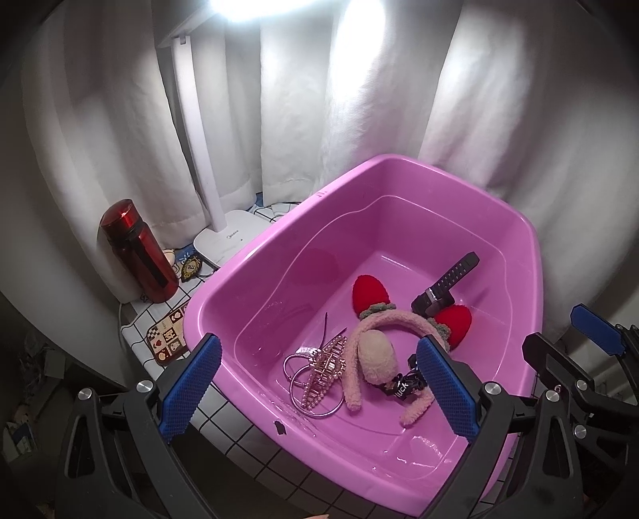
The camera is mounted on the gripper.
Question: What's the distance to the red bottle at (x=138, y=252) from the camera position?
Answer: about 0.290 m

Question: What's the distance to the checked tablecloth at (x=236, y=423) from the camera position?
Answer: about 0.255 m

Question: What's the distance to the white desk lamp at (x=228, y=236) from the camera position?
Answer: about 0.454 m

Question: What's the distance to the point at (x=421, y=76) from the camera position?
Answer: about 0.233 m

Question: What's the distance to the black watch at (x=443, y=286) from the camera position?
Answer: about 0.300 m

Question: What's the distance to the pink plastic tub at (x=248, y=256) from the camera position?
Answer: about 0.192 m

